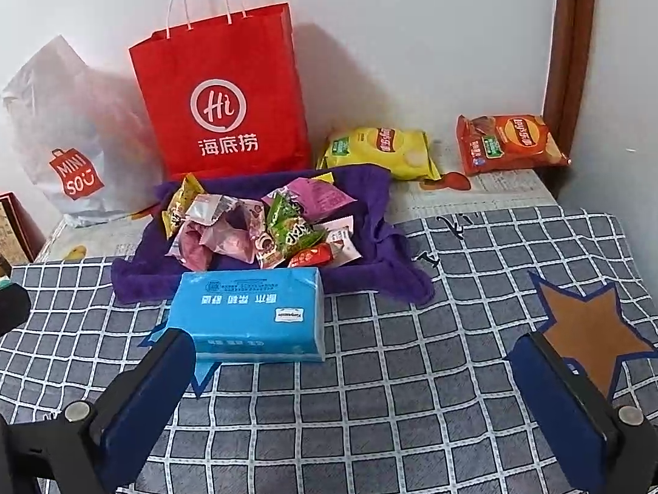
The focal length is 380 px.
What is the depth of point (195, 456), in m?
0.275
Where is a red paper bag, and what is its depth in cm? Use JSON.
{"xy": [220, 82], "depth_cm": 46.9}
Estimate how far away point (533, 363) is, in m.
0.095
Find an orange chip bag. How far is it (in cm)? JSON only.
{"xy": [499, 142], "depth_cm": 59.5}
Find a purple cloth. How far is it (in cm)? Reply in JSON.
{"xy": [149, 277], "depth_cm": 40.8}
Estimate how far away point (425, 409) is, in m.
0.313
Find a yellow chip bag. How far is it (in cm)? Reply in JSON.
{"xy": [399, 150], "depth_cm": 58.8}
